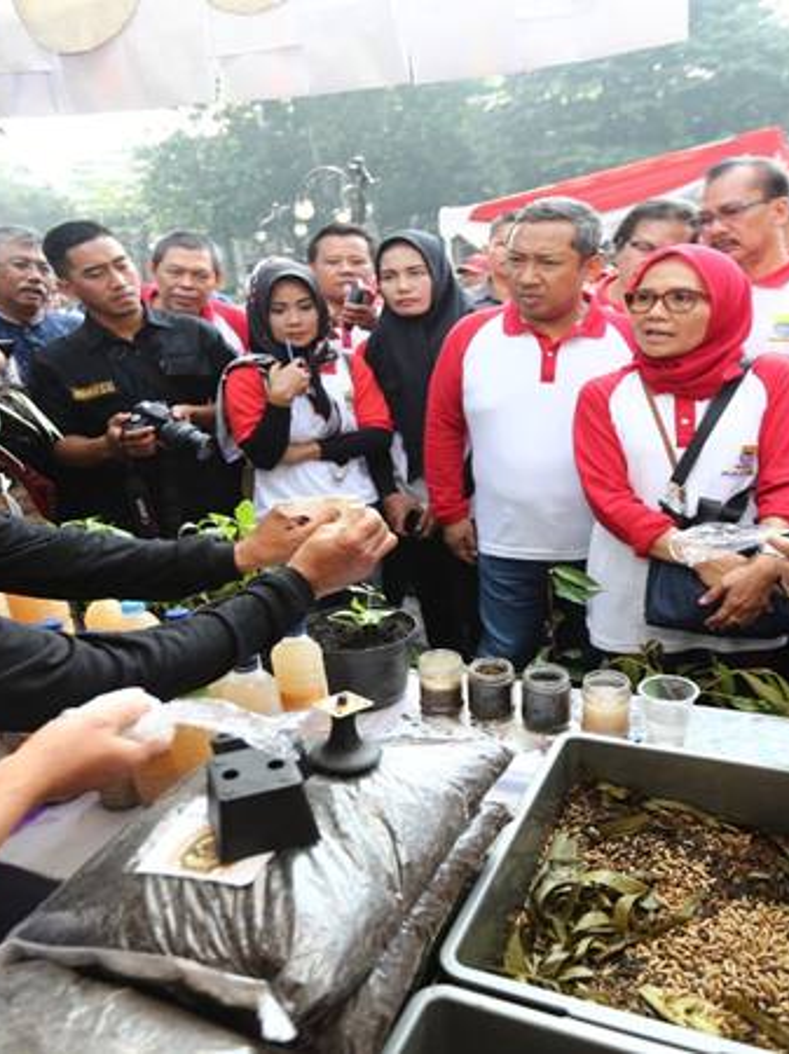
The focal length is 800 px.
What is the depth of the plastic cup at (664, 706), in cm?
186.4
